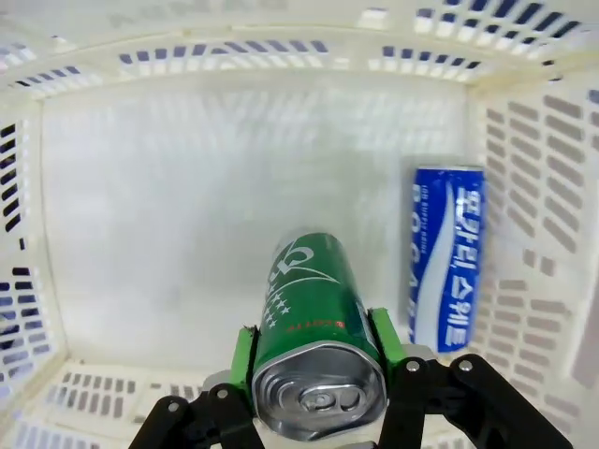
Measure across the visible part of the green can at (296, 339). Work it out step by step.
Real span ≈ 4.4 cm
Edges: (256, 351), (366, 319)
Apparent span = √((366 - 256)² + (351 - 319)²) = 115 px
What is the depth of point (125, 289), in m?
0.25
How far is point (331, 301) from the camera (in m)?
0.13
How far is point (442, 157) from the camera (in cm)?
23.9
